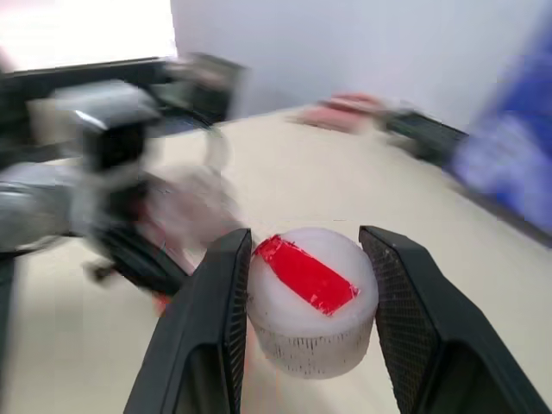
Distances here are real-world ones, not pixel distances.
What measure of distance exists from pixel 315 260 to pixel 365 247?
0.02 m

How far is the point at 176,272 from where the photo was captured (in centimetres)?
17.4

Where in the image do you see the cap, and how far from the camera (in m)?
[310, 302], 0.079 m

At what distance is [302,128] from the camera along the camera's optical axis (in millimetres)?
764

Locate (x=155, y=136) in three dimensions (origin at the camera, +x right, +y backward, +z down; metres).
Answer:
(-0.074, -0.217, -0.045)

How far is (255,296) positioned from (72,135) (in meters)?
0.17

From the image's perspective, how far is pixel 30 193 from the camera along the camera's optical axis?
0.846 feet

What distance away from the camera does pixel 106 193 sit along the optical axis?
21.7 centimetres

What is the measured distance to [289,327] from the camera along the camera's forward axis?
78mm

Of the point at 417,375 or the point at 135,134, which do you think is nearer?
the point at 417,375

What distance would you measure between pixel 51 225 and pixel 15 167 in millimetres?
60

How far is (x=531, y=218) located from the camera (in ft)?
1.40

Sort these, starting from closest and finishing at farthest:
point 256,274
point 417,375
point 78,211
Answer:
point 417,375, point 256,274, point 78,211

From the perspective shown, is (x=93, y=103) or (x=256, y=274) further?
(x=93, y=103)

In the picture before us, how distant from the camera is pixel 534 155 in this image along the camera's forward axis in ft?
1.40

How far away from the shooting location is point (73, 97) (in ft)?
0.63

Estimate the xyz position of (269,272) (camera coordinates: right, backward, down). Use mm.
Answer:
(0, -87, 17)

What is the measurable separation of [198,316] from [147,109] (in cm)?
17.4
